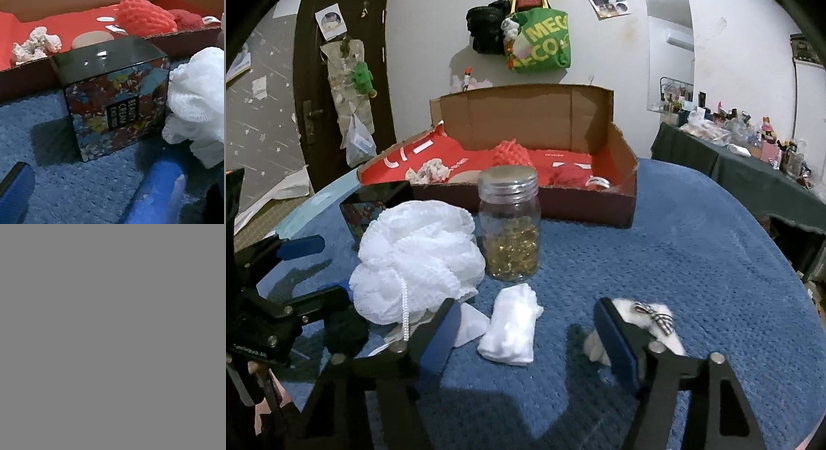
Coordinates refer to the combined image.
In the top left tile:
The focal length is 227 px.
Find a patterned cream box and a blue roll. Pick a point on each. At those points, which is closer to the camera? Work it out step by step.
Patterned cream box: at (116, 94), depth ≈ 13.0 cm
Blue roll: at (148, 218), depth ≈ 10.3 cm
Depths: 10.3 < 13.0
Closer to the camera: blue roll
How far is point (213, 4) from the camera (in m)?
0.320
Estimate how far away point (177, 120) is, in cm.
12.6
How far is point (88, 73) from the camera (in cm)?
11.9
